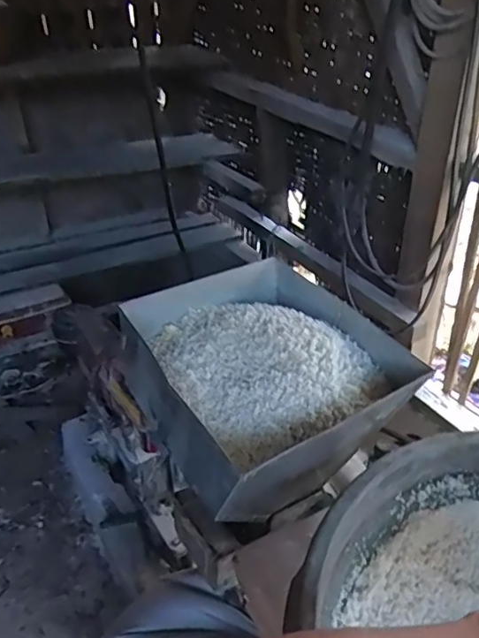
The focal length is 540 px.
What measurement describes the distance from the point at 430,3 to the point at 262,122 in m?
0.658

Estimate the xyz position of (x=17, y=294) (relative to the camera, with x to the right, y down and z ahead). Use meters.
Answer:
(-0.725, -0.075, 1.821)

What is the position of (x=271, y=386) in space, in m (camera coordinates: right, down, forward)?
(0.031, 0.066, 0.518)

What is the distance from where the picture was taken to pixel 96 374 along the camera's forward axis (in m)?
1.312

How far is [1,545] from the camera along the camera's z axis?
1.585 m

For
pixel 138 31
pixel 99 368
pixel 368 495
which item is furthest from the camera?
pixel 138 31

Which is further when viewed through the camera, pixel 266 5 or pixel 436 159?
pixel 266 5

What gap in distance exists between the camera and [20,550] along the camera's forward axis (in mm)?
1572

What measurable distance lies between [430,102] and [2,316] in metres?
1.417

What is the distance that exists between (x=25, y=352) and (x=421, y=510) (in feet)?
5.393

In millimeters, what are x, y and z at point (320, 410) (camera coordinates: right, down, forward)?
(75, 85, 496)

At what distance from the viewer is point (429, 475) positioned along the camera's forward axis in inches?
20.65

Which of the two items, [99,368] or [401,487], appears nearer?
[401,487]

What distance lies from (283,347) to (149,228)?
5.258ft

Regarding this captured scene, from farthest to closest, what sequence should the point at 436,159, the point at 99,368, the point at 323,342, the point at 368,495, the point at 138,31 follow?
the point at 138,31 > the point at 99,368 > the point at 436,159 > the point at 323,342 > the point at 368,495

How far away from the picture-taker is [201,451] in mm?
476

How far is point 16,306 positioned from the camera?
1817 millimetres

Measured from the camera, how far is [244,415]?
1.664ft

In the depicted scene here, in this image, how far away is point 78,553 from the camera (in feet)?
5.047

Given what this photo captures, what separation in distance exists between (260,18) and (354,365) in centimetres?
129.5

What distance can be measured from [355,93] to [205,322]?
97.7 centimetres

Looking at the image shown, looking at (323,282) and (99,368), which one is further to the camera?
(323,282)

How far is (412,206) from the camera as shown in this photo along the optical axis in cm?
120.3
